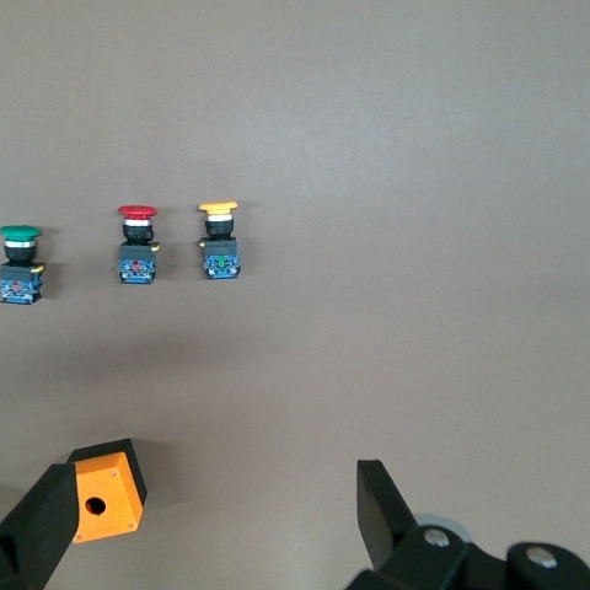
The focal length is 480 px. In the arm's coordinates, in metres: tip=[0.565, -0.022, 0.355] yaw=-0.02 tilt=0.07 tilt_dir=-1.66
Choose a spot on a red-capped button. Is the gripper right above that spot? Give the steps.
Red-capped button: pixel (132, 212)
Where the gripper would land: (237, 289)
Error right in the image: about -0.101 m
Error up in the image: about 0.085 m
Image right, in the arm's axes = (cos(yaw), sin(yaw)) = (cos(-0.02), sin(-0.02)) = (1.000, -0.020)
Image up, in the arm's axes = (-sin(yaw), cos(yaw)) = (0.020, 1.000)
Move = error right * image right + error up * image up = -0.101 * (1.000, -0.020) + 0.085 * (0.020, 1.000) = (-0.099, 0.087) m
New position = tip + move = (0.565, -0.022) + (-0.099, 0.087) = (0.466, 0.065) m
Distance to move = sqrt((-0.099)^2 + 0.087^2) = 0.132 m
Lined up (within 0.02 m)? 0.132 >= 0.02, so no
